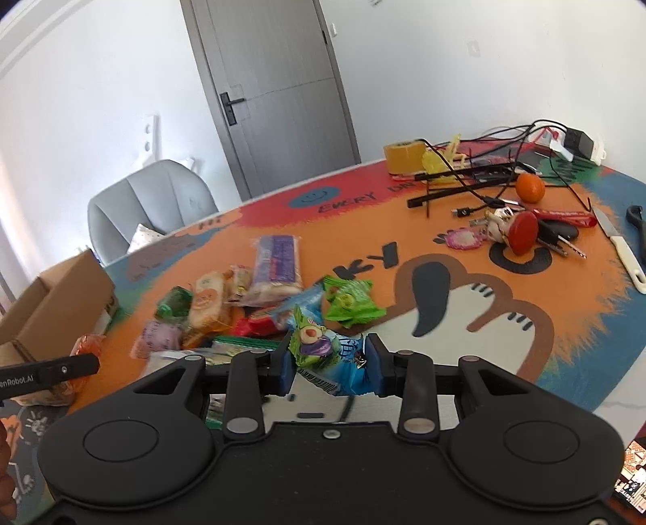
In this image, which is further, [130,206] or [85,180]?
[85,180]

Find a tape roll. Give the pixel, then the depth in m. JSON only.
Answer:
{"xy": [404, 158], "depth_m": 0.506}

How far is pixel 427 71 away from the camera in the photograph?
2.906 feet

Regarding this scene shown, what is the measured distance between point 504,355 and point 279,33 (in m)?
2.12

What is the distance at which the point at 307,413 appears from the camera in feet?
0.59

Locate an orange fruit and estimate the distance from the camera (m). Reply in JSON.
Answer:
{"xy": [530, 188], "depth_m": 0.319}

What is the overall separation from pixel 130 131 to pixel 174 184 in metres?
1.14

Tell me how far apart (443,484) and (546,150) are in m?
0.70

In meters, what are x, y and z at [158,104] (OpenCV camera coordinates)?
(-1.130, -1.054, 1.521)

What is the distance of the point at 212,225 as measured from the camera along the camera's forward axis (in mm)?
552

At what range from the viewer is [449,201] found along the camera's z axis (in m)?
0.39

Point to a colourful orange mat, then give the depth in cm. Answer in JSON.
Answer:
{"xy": [444, 291], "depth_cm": 24.5}

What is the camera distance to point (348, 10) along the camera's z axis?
3.851 feet

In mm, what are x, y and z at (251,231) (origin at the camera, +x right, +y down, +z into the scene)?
(-129, -57, 473)

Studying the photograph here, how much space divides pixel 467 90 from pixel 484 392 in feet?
3.17

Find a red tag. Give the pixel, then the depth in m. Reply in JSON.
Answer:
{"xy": [523, 234], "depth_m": 0.244}

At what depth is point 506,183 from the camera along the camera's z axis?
389 mm

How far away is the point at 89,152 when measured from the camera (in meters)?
1.49

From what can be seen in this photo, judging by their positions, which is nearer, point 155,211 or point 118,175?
point 155,211

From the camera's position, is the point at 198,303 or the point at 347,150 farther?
the point at 347,150

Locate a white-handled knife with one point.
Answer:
(622, 246)

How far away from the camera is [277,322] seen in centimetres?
22.3
